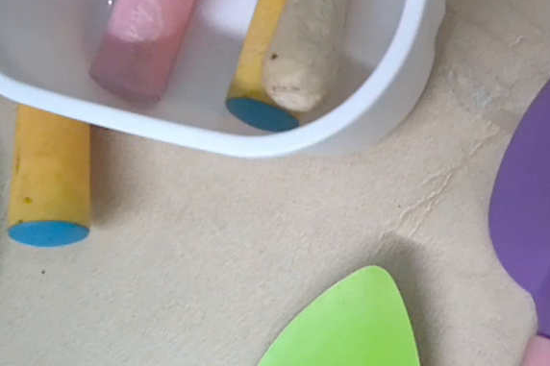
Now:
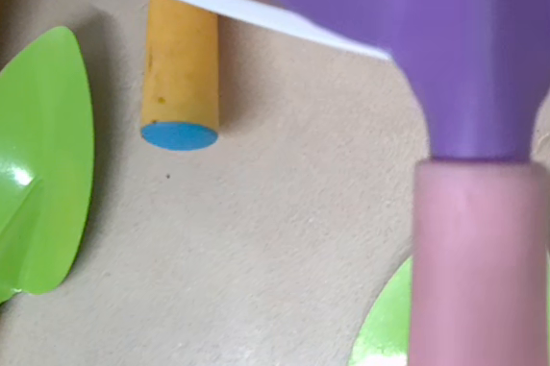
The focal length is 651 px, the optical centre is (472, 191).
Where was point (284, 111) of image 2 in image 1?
[158, 201]
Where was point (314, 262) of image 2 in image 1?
[191, 346]
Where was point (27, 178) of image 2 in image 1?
out of view
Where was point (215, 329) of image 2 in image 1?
out of view
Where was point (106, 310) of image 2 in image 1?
out of view
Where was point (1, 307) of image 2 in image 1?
out of view
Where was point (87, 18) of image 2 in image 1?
out of view
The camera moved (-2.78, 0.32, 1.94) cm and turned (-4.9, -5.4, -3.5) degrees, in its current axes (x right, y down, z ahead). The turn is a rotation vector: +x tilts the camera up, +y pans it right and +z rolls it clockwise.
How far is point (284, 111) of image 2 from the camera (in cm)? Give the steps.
Same point in image 1: (158, 201)
Lens distortion: small, but non-square pixels can throw off triangulation
Depth ≈ 25.4 cm
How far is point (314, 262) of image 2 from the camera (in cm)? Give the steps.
Same point in image 1: (191, 346)
Lens distortion: small, but non-square pixels can throw off triangulation
Depth ≈ 24.7 cm
